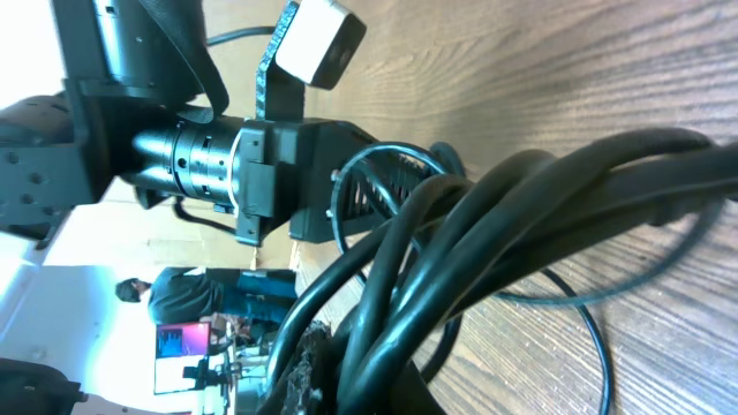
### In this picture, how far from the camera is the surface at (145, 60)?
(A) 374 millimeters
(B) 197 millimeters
B

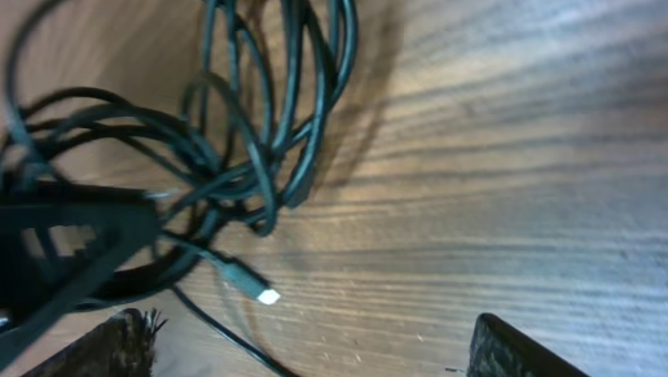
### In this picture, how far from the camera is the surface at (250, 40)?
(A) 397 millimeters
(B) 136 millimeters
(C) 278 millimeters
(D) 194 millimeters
D

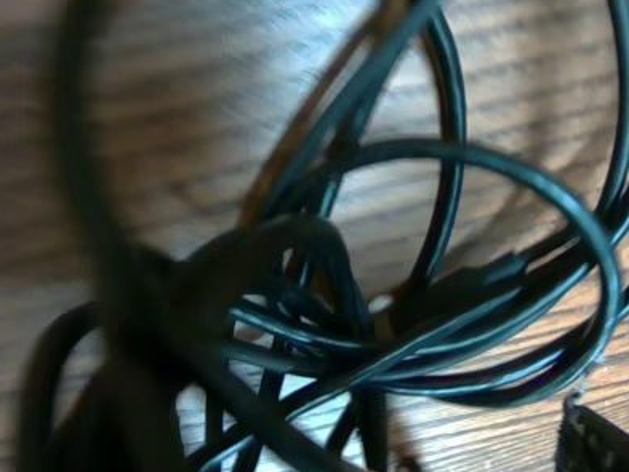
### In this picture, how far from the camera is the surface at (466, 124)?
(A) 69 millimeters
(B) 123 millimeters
B

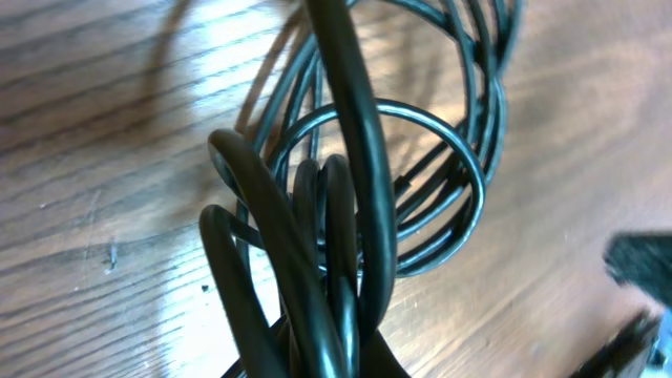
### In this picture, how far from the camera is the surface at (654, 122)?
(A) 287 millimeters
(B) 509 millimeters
A

